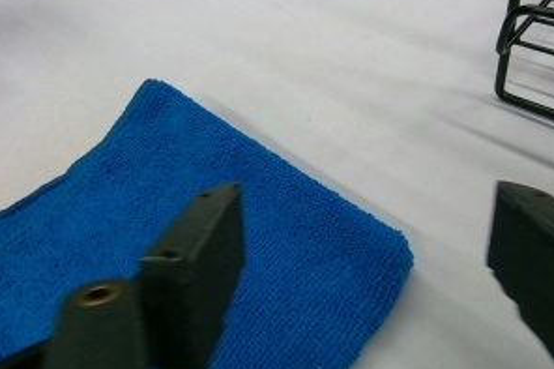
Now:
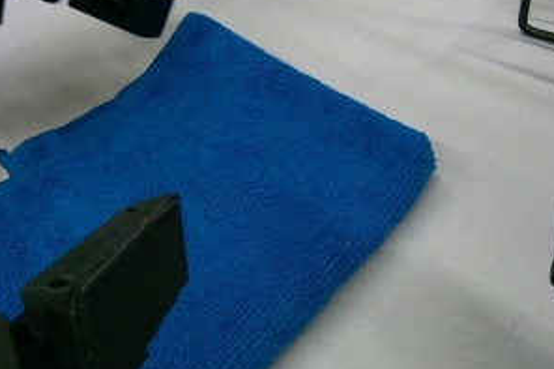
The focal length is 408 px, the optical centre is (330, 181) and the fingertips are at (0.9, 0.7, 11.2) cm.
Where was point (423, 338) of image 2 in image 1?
out of view
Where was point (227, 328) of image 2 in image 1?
out of view
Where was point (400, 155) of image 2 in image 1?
[375, 257]
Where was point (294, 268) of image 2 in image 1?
out of view
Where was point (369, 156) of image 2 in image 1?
[342, 255]
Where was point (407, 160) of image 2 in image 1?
[382, 263]
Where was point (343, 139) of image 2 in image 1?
[313, 233]
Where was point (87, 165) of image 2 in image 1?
[31, 258]
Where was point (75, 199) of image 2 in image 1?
[17, 301]
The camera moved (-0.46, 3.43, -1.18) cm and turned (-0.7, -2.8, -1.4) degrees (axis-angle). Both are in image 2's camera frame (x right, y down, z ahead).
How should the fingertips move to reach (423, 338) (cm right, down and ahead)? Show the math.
Match in image 1: out of view, so can't triangulate
Estimated depth: about 12.8 cm
Right of the camera = (x - centre x) * depth / focal length = (423 - 330) * 12.8 / 408 = 2.9 cm
Down from the camera = (y - centre y) * depth / focal length = (338 - 181) * 12.8 / 408 = 4.9 cm
Offset = (right, down, depth) - fingertips = (2.9, 4.9, 12.8) - (0.9, 0.7, 11.2) = (2.0, 4.2, 1.6) cm
Between the fingers? no
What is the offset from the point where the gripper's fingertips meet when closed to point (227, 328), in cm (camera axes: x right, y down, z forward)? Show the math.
Match in image 1: out of view, so can't triangulate
Estimated depth: about 13.2 cm
Right of the camera = (x - centre x) * depth / focal length = (227 - 330) * 13.2 / 408 = -3.3 cm
Down from the camera = (y - centre y) * depth / focal length = (328 - 181) * 13.2 / 408 = 4.8 cm
Offset = (right, down, depth) - fingertips = (-3.3, 4.8, 13.2) - (0.9, 0.7, 11.2) = (-4.2, 4.1, 2.0) cm
Between the fingers? no
